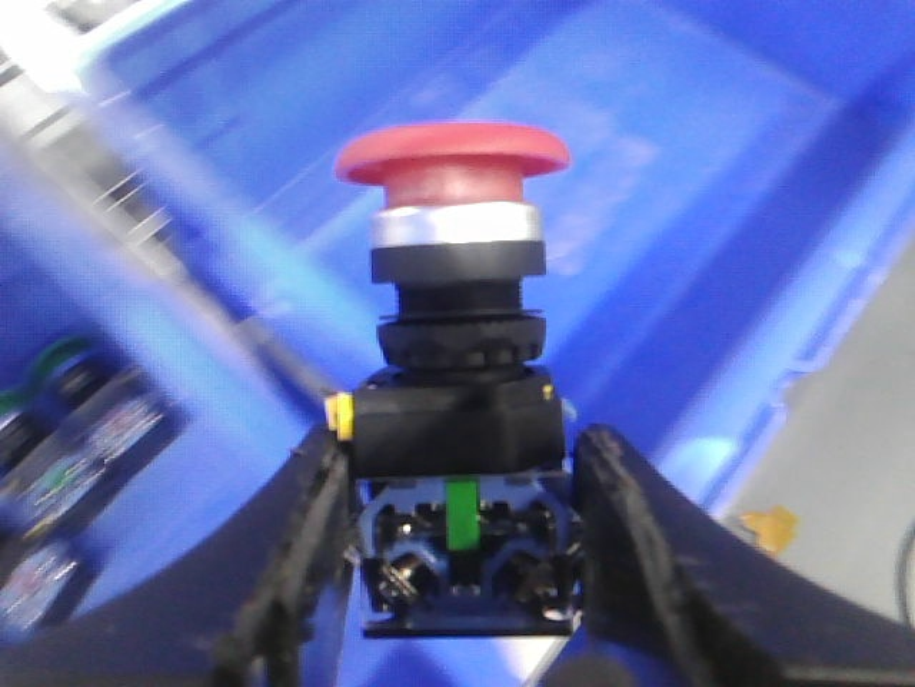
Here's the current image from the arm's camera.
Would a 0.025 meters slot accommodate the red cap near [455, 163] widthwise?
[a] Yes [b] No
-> a
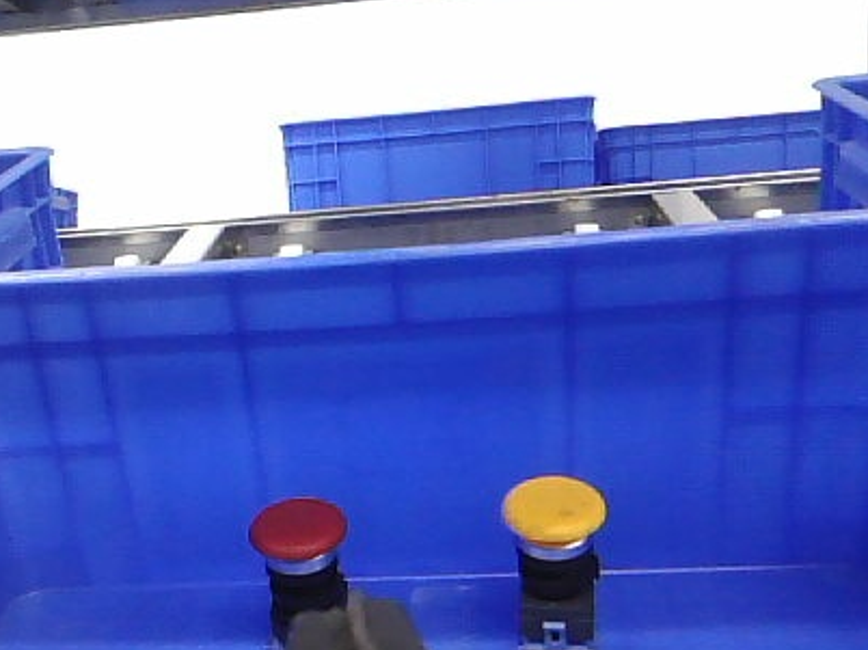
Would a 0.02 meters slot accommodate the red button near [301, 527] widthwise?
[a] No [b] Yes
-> a
